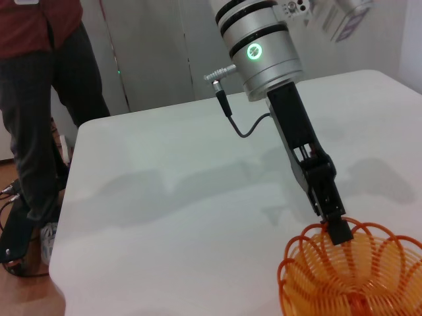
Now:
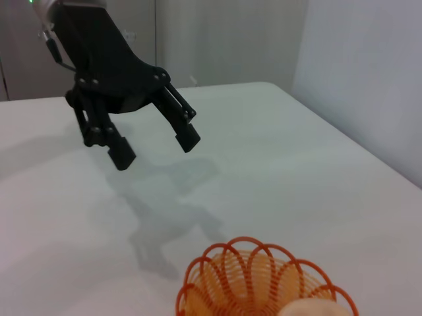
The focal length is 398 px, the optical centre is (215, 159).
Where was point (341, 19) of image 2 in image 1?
out of view
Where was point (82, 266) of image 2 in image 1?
[200, 246]
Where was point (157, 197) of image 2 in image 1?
[261, 188]
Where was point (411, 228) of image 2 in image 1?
out of view
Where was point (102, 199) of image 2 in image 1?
[213, 190]
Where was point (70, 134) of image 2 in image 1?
[183, 137]
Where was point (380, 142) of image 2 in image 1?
out of view
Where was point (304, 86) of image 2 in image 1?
[410, 70]
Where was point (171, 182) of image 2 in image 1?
[273, 174]
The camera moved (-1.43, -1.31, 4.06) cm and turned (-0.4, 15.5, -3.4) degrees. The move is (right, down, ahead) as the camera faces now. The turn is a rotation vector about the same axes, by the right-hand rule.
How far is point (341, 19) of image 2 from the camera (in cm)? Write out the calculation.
Match in image 1: out of view, so can't triangulate
Depth ≈ 70.0 cm
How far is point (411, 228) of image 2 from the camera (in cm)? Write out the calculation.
Match in image 1: out of view, so can't triangulate
Depth ≈ 49.5 cm
